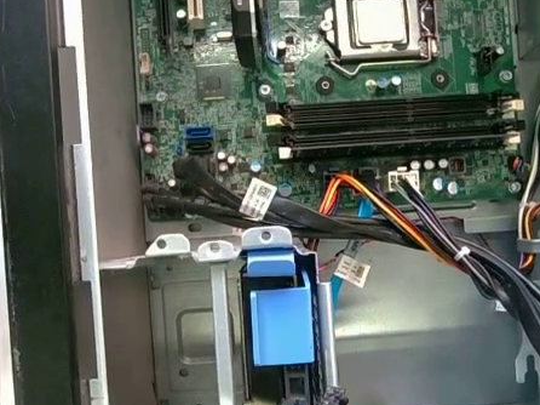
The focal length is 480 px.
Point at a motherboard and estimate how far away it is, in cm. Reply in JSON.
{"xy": [303, 58], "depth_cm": 30.9}
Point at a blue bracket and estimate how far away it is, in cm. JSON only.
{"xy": [282, 312], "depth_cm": 16.7}
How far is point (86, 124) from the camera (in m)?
0.157
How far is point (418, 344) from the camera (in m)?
0.327
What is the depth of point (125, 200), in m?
0.259
